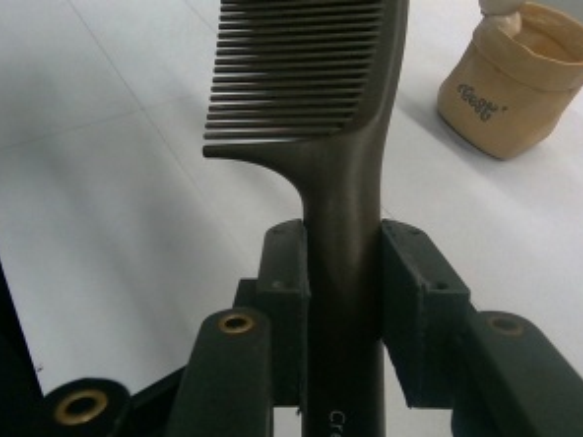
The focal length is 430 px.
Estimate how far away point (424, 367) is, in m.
0.074
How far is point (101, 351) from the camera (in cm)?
19.5
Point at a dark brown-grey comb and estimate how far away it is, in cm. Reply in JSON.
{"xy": [335, 119], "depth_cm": 8.8}
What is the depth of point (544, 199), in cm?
28.9
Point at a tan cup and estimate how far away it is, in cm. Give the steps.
Pixel: (517, 83)
Edges: (468, 49), (564, 107)
Size in pixels = sqrt((564 - 468)^2 + (107 - 49)^2) = 112 px
Actual size: about 7.2 cm
Depth = focal length * actual size / size in pixels = 430 * 7.2 / 112 = 27.6 cm
